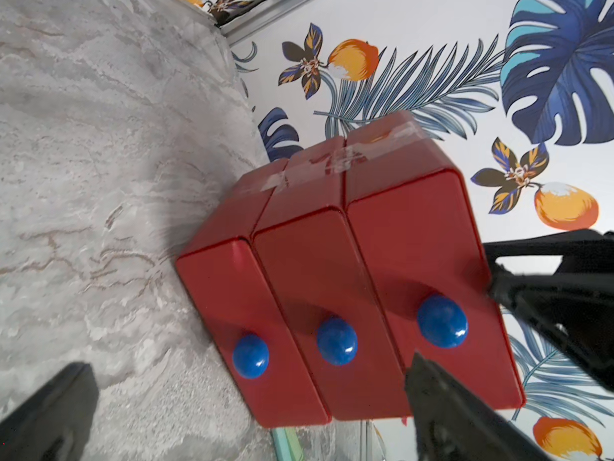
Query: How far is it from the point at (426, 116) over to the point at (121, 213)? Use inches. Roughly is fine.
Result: 21 in
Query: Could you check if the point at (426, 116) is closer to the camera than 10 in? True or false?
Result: False
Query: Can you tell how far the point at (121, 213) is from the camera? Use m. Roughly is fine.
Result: 0.23 m
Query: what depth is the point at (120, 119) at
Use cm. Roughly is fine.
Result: 25 cm
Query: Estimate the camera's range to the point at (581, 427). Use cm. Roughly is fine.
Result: 68 cm
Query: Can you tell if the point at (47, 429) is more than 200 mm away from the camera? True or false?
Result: False
